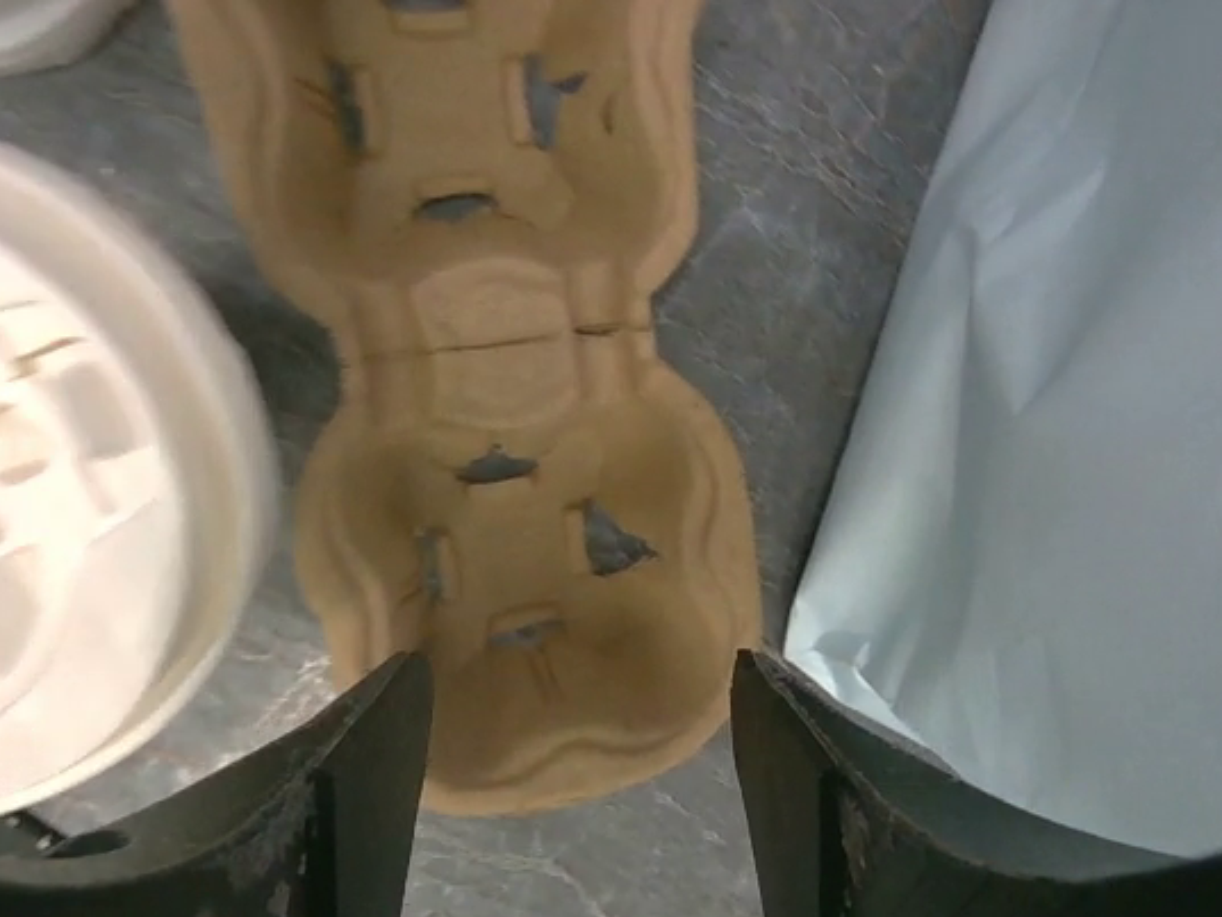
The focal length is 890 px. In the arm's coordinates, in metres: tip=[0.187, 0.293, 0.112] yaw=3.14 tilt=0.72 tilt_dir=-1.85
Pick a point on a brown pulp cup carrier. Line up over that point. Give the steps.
Brown pulp cup carrier: at (522, 499)
Spot straight below the gripper: (498, 564)
Offset right in the picture ≈ 0.007 m
Offset up in the picture ≈ 0.017 m
Picture right, in the arm's axes = (cos(yaw), sin(yaw)) = (cos(3.14), sin(3.14)) = (-1.000, 0.002)
Picture up, in the arm's axes = (-sin(yaw), cos(yaw)) = (-0.002, -1.000)
Move = offset right · picture right + offset up · picture up = 0.007 · (-1.000, 0.002) + 0.017 · (-0.002, -1.000) = (-0.007, -0.017) m
Goal = tip + move = (0.187, 0.293) + (-0.007, -0.017) = (0.180, 0.276) m
Length of the move = √((-0.007)² + (-0.017)²) = 0.018 m
Lined up to begin with (within 0.02 m)? 0.018 < 0.02, so yes
